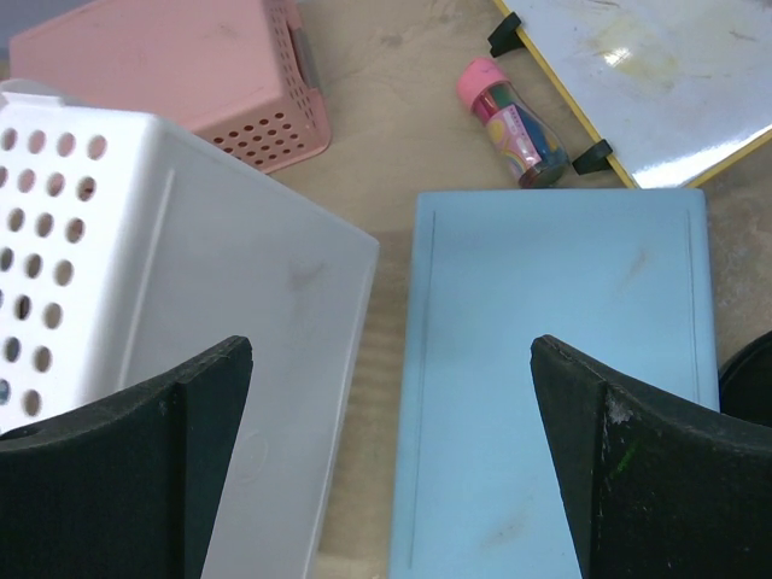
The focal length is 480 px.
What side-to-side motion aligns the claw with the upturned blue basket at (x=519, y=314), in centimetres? right: 8.3
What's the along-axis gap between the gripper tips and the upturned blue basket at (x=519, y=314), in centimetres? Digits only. 10.2
